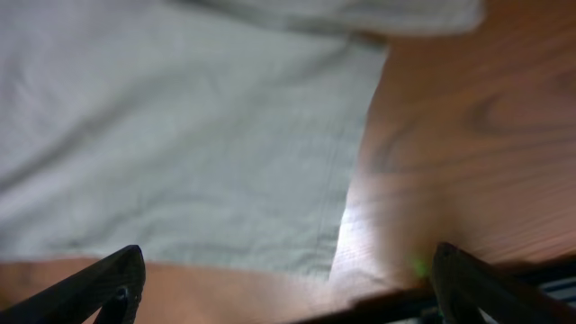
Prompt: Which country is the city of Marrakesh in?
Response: Morocco

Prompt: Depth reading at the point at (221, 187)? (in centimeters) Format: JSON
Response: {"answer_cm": 30.0}

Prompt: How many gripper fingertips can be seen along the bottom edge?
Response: There are two gripper fingertips in view.

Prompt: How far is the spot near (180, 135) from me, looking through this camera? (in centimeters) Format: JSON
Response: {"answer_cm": 28.2}

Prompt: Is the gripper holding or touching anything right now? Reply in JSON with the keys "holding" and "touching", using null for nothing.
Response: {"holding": null, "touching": null}

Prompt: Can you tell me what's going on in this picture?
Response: A blurry view from above shows a pale grey-green piece of fabric spread on a brown wooden surface, with dark gripper fingertips at the lower corners.

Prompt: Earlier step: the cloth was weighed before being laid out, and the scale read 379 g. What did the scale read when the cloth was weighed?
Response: The scale read 379 g.

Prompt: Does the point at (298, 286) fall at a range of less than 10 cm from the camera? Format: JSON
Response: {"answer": false}

